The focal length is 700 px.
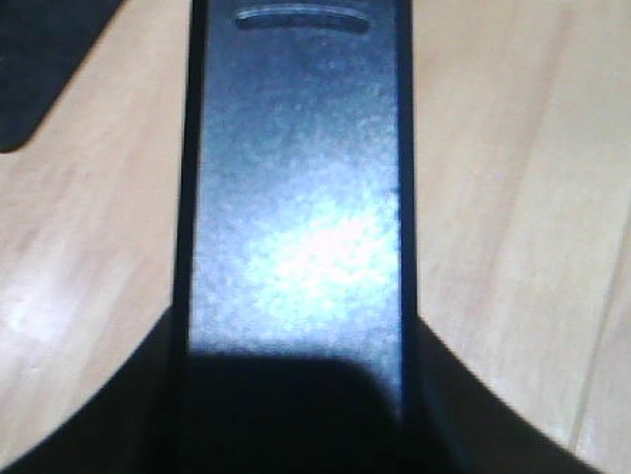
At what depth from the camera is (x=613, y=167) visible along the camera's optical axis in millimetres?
310

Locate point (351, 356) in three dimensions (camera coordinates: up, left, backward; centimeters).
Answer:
(-1.4, -0.4, -8.6)

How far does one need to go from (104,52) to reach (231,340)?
0.276 m

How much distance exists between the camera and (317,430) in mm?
82

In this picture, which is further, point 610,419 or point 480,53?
point 480,53

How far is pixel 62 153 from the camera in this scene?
310 millimetres

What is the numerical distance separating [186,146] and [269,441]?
3.8 centimetres

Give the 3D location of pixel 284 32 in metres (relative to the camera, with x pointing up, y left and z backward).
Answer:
(0.028, 0.004, -0.094)

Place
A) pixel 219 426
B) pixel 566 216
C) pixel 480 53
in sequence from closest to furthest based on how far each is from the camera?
pixel 219 426 < pixel 566 216 < pixel 480 53

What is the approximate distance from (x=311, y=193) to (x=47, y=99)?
0.853 feet

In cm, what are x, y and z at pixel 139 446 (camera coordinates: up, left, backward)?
(-2.1, 1.8, -7.2)

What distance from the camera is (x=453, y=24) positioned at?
33.4 centimetres

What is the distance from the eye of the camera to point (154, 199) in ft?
0.997

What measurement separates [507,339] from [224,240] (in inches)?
8.75

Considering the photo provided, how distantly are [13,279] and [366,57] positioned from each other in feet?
0.793

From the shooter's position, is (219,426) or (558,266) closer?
(219,426)

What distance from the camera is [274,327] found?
0.086 metres

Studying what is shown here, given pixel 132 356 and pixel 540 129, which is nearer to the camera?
pixel 132 356

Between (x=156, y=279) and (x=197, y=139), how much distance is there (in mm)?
211

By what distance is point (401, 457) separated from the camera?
79 mm

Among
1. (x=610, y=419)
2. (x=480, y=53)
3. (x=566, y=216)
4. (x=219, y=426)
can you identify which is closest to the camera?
(x=219, y=426)

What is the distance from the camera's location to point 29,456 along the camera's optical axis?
7.1 cm

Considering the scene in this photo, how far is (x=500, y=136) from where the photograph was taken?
315 mm
